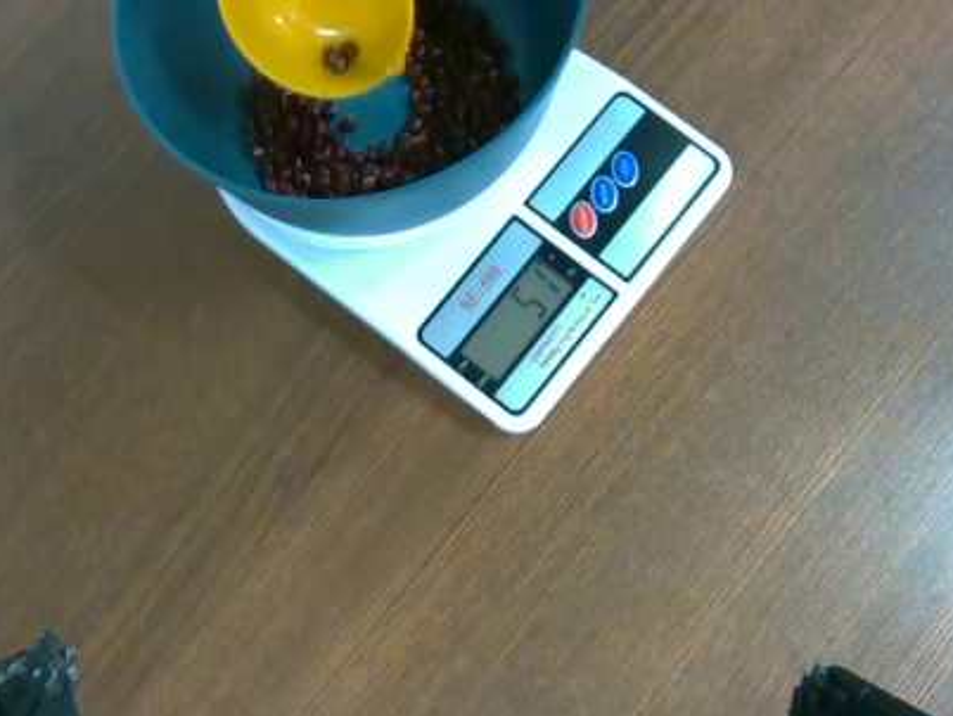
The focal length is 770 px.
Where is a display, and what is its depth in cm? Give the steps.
Location: (541, 292)
Edge pixels: (480, 366), (556, 272)
Size in the image = √((556 - 480)² + (366 - 272)²) = 121 px
Actual size ≈ 5.1 cm
Depth = focal length · actual size / size in the image = 770 · 5.1 / 121 = 32.5 cm
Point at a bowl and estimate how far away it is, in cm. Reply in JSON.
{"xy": [188, 74], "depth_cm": 30.4}
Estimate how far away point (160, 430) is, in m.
0.349
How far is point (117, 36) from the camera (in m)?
0.268
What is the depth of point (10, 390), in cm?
36.3
